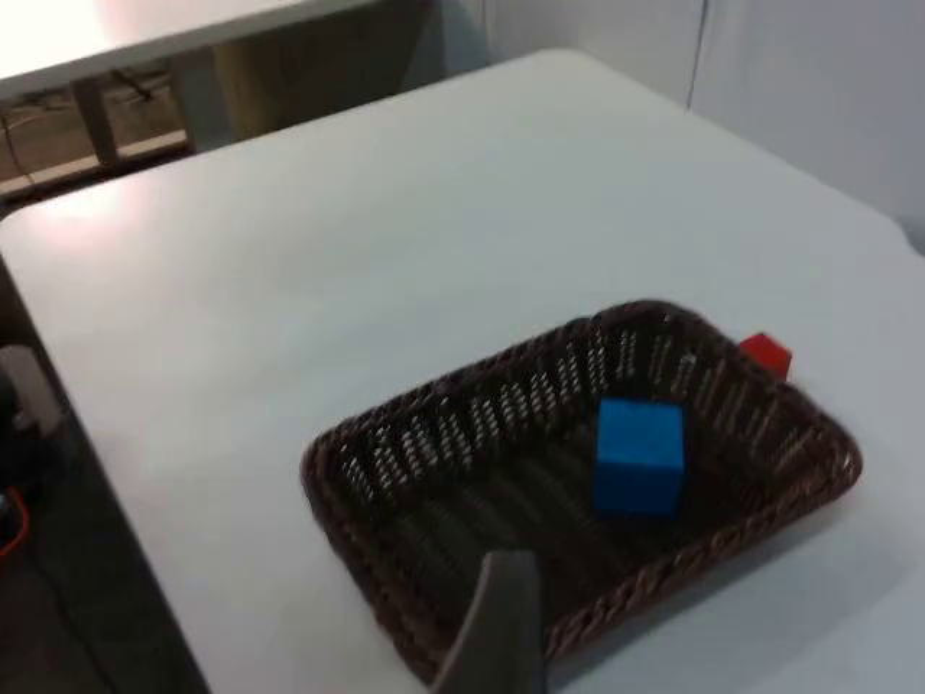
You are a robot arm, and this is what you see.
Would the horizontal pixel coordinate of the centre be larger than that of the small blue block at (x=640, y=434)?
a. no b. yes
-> a.
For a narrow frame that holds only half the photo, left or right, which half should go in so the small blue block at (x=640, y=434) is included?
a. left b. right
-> b.
